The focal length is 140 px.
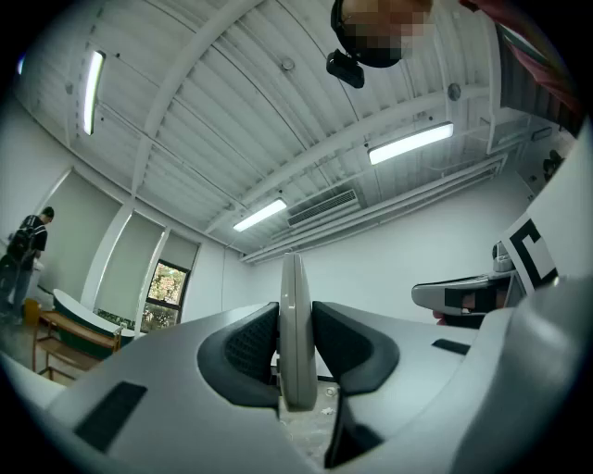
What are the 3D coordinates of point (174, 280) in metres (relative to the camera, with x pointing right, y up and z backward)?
(-2.787, -1.026, -2.564)

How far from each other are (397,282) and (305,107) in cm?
295.8

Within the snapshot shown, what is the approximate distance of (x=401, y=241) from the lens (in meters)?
2.281

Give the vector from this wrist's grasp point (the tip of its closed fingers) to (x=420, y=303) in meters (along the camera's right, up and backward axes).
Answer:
(0.163, -0.040, -0.034)

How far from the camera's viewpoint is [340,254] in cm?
291.5

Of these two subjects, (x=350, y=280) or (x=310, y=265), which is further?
(x=310, y=265)

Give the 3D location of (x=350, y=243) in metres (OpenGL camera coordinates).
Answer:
(1.176, -0.177, -2.882)

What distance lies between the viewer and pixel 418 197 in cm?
205.7

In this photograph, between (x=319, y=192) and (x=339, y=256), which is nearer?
(x=319, y=192)

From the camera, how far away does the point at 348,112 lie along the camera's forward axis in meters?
1.380

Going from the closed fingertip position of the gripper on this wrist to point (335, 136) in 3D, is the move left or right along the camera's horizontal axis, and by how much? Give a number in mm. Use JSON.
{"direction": "right", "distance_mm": 517}

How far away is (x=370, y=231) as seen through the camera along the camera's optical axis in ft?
8.977

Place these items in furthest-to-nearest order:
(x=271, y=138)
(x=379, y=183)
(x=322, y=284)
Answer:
(x=322, y=284) → (x=379, y=183) → (x=271, y=138)

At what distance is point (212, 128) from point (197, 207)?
1855mm

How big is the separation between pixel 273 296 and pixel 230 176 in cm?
288.9

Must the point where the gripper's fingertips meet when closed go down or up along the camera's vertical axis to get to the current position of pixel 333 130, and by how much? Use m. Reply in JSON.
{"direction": "up", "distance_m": 1.481}

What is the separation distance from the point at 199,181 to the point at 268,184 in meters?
1.340

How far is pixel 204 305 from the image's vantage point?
110.47 inches

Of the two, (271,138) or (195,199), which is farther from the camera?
(195,199)

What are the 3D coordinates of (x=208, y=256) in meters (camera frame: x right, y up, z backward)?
(-2.289, -0.562, -3.344)

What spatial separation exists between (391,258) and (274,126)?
2850 millimetres

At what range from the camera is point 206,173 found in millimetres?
2064

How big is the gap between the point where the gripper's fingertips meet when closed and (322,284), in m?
2.933

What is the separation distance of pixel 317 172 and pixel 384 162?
116.6 centimetres

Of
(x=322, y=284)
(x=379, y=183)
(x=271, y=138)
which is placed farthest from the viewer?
(x=322, y=284)

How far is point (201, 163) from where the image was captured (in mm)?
1893

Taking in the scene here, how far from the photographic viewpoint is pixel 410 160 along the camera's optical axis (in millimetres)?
1853
